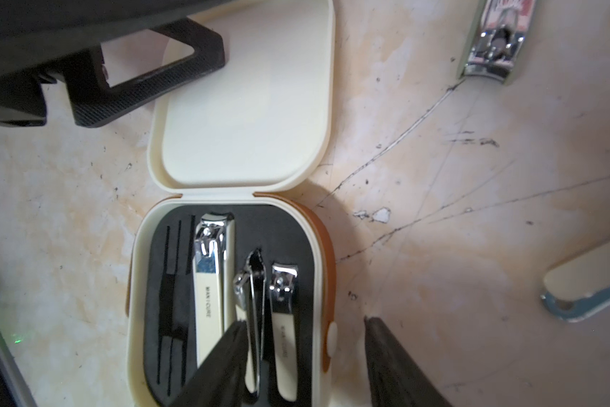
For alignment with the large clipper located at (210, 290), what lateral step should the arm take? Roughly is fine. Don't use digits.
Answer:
forty-one millimetres left
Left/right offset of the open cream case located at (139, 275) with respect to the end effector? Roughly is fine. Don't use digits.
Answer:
eighty-six millimetres left
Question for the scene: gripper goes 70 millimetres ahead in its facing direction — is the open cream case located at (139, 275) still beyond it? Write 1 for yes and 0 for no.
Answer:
0
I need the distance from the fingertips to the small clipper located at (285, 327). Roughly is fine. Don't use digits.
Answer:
nine millimetres
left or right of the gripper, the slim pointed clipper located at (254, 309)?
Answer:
left
